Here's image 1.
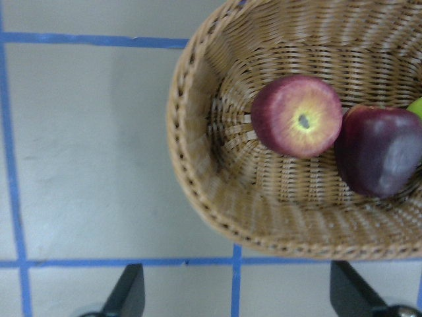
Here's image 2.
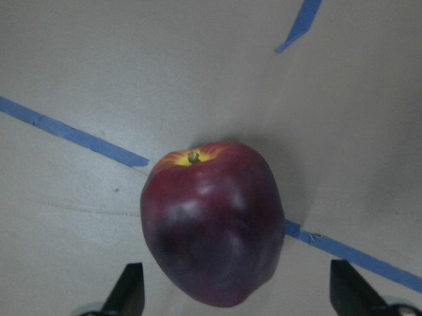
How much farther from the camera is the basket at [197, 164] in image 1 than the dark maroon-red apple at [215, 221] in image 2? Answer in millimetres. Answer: 133mm
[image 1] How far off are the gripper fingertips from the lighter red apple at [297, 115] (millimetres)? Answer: 144mm
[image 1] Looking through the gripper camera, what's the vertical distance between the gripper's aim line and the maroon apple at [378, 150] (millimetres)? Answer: up 54mm
